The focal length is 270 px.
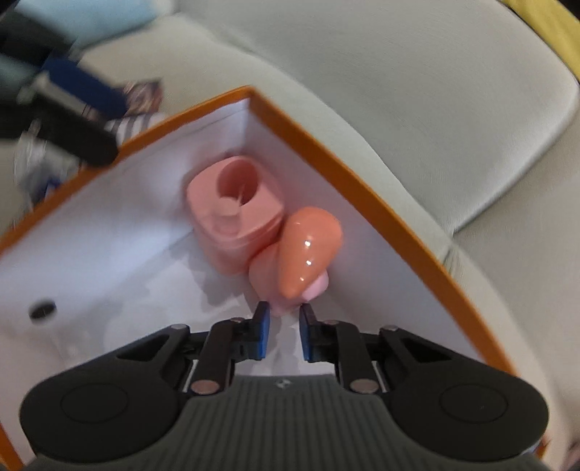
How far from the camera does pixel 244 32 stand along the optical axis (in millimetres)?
348

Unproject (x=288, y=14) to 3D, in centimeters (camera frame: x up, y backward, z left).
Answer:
(34.0, -28.8, -0.5)

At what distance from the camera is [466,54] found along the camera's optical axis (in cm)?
18.5

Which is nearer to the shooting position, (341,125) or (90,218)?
(90,218)

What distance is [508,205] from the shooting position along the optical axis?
0.226m

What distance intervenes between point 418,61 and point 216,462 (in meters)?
0.351

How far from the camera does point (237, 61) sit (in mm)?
324

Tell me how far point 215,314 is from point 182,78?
29.8cm

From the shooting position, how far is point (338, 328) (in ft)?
0.306

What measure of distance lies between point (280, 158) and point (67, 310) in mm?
181

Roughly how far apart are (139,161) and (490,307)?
36.8cm

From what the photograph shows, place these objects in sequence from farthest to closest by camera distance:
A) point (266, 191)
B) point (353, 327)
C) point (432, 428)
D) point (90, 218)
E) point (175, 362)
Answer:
point (266, 191)
point (90, 218)
point (353, 327)
point (175, 362)
point (432, 428)

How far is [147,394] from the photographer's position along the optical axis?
0.159ft

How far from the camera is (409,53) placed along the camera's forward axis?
0.226 meters

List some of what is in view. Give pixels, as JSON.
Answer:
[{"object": "box", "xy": [381, 203]}]

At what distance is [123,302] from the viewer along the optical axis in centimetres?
17.1

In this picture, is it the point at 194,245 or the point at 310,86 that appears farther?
the point at 310,86

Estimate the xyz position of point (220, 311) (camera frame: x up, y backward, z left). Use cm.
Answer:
(-4.9, -18.8, 4.7)
